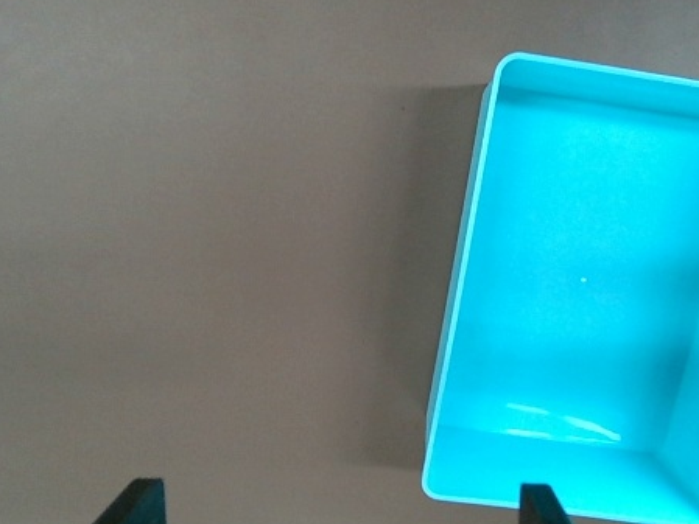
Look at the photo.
| the box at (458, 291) distance from fingertips (inches) | 11 |
